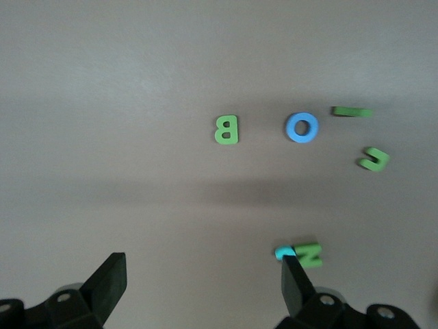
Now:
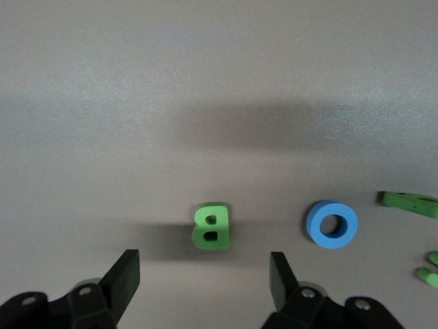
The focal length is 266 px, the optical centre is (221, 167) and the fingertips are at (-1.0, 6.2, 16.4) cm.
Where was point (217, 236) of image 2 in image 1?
[230, 135]
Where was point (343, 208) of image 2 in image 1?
[309, 116]
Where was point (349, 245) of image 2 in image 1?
[313, 140]
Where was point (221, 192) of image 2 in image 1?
[232, 108]
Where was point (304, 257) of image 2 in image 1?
[284, 150]
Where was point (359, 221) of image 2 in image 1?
[320, 126]
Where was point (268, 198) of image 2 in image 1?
[262, 111]
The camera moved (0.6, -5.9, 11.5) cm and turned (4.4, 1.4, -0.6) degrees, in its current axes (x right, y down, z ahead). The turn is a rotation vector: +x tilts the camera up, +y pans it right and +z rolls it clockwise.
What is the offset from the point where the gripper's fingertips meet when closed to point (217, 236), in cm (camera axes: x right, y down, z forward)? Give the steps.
Same point in image 1: (230, 135)
Lens distortion: small
Without the rotation = (230, 135) rotated by (-4.4, -1.4, 0.6) degrees = (224, 156)
Disparity in y = 156 - 236 = -80 px
Pixels from centre = 156 - 167 = -11 px
Depth = (focal length * move down - pixels from centre * move ahead) / disparity = (266 * (-5.9) - (-11) * 11.5) / (-80) = (-1569.4 - (-126.5)) / (-80) = -1442.9 / (-80) = 18.0 cm
Right of the camera = (x - centre x) * depth / focal length = (217 - 221) * 18.0 / 266 = -0.3 cm
Down from the camera = (y - centre y) * depth / focal length = (236 - 167) * 18.0 / 266 = 4.7 cm
From the fingertips = (right, down, depth) - fingertips = (-0.3, 4.7, 18.0) - (-1.0, 6.2, 16.4) = (0.7, -1.5, 1.6) cm
Would closing now pinch that exact spot? no
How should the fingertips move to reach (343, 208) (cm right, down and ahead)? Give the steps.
Same point in image 1: (309, 116)
Lens distortion: small
Without the rotation = (309, 116) rotated by (-4.4, -1.4, 0.6) degrees = (301, 138)
Disparity in y = 138 - 208 = -70 px
Pixels from centre = 138 - 167 = -29 px
Depth = (focal length * move down - pixels from centre * move ahead) / disparity = (266 * (-5.9) - (-29) * 11.5) / (-70) = (-1569.4 - (-333.5)) / (-70) = -1235.9 / (-70) = 17.7 cm
Right of the camera = (x - centre x) * depth / focal length = (343 - 221) * 17.7 / 266 = 8.1 cm
Down from the camera = (y - centre y) * depth / focal length = (208 - 167) * 17.7 / 266 = 2.7 cm
From the fingertips = (right, down, depth) - fingertips = (8.1, 2.7, 17.7) - (-1.0, 6.2, 16.4) = (9.1, -3.5, 1.3) cm
Would closing now pinch that exact spot? no
